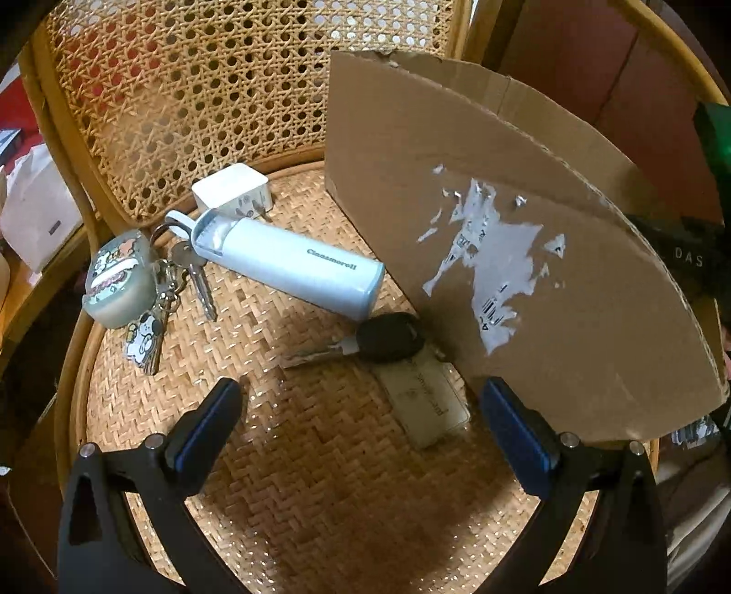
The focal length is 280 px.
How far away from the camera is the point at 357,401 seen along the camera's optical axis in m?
0.12

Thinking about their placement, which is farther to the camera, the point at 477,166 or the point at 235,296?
the point at 235,296

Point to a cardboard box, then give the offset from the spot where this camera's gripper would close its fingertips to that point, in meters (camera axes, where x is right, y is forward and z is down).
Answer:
(525, 274), offset (0.053, -0.051, -0.043)

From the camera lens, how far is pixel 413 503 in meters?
0.10

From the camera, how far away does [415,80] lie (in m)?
0.08

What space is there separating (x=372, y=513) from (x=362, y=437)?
36 mm

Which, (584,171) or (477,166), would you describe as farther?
(584,171)

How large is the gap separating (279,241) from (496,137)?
10.7cm

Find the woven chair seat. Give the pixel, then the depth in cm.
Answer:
[320, 480], 10.2 cm

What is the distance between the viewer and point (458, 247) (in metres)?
0.10

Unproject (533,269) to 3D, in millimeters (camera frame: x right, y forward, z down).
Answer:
(54, 76, -9)

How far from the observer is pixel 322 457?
0.11 m

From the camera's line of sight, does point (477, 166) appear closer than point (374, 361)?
Yes

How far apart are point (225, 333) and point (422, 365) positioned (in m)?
0.10

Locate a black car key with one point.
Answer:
[388, 341]

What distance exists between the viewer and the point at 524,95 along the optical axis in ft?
0.52

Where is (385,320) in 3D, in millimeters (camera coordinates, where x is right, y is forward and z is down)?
(11, 133, 10)

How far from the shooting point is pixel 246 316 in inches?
5.53

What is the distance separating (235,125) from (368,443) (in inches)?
8.66

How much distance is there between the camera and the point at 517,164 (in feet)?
0.21

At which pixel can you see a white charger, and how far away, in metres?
[230, 192], 0.162 metres

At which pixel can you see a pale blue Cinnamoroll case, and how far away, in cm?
[292, 265], 12.7 cm

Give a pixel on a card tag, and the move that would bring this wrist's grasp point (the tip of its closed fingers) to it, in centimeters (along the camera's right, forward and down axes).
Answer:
(426,405), offset (3.0, -0.8, 1.4)
